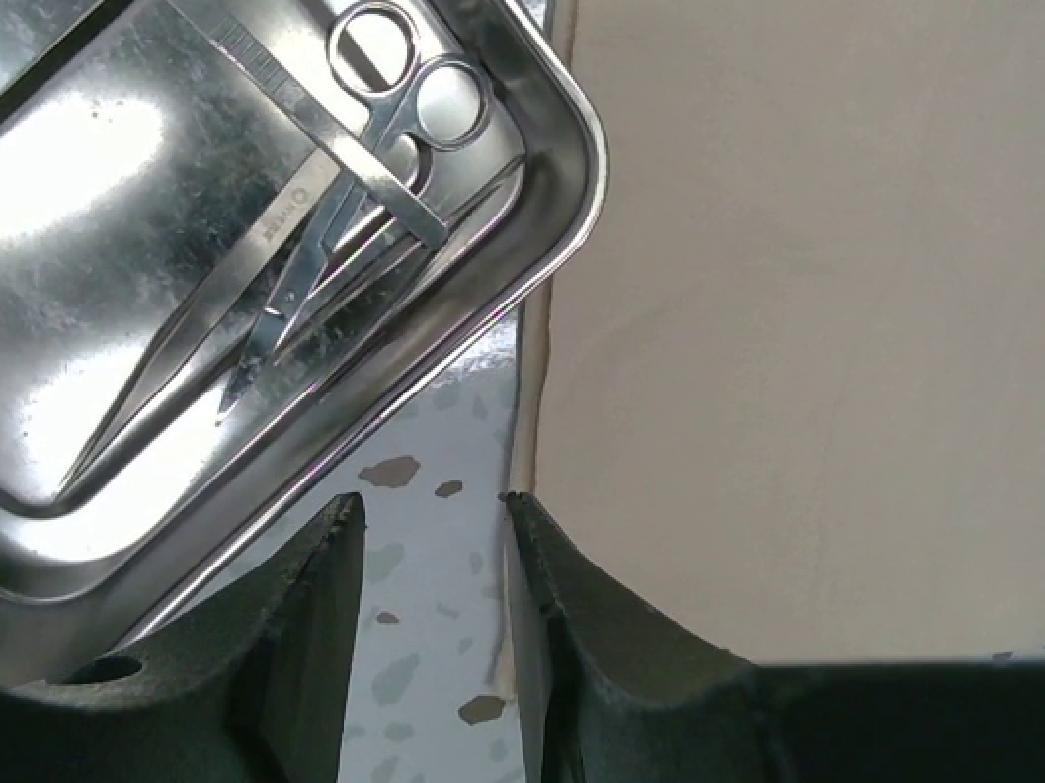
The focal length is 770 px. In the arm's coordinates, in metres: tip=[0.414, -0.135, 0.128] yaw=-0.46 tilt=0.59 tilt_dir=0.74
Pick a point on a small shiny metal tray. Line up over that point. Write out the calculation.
Small shiny metal tray: at (56, 155)
Where the gripper would land: (385, 391)
Error right in the picture ~ -0.084 m
Error up in the picture ~ 0.062 m
Picture right, in the arm's axes = (cos(yaw), sin(yaw)) = (cos(-0.46), sin(-0.46)) = (0.896, -0.444)
Picture up, in the arm's axes = (-sin(yaw), cos(yaw)) = (0.444, 0.896)
Move = error right * picture right + error up * picture up = -0.084 * (0.896, -0.444) + 0.062 * (0.444, 0.896) = (-0.048, 0.093) m
Goal = tip + move = (0.414, -0.135) + (-0.048, 0.093) = (0.366, -0.042) m
Length of the move = sqrt((-0.048)**2 + 0.093**2) = 0.105 m
Lined up before moving (within 0.02 m)? 0.105 >= 0.02, so no
